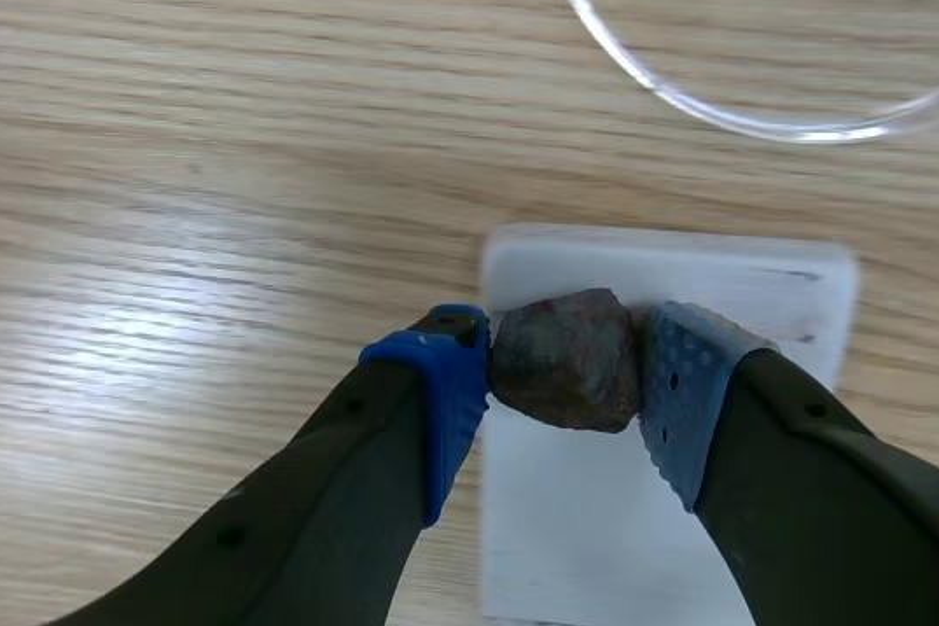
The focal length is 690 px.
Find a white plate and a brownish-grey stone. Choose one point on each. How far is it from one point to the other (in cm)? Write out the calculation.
White plate: pixel (639, 565), depth: about 13.5 cm
Brownish-grey stone: pixel (570, 348), depth: about 12.3 cm
Offset across the image: about 4.5 cm
Depth offset = 13.5 - 12.3 = 1.2 cm
Distance = sqrt(offset across the image^2 + depth offset^2) = sqrt(4.5^2 + 1.2^2) = 4.7 cm
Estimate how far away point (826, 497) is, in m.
0.084
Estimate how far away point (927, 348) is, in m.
0.121
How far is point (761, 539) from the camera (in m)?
0.099
